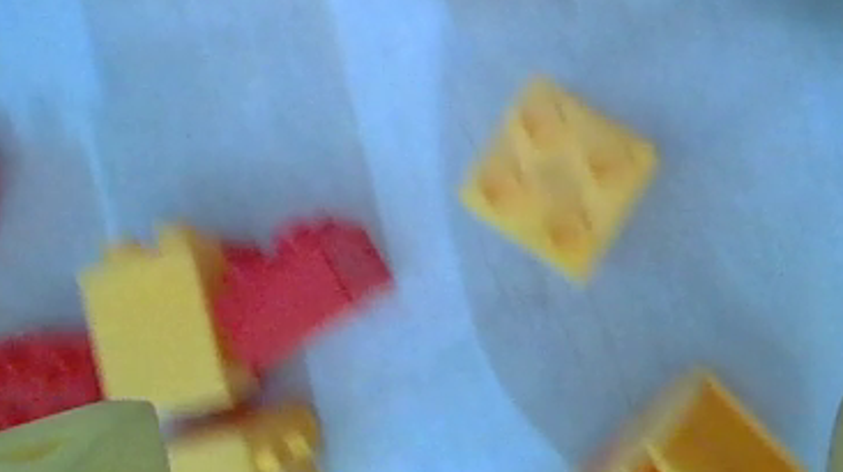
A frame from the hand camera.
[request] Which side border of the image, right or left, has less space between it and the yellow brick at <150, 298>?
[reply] left
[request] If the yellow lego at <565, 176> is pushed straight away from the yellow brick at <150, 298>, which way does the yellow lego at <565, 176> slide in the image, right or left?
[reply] right
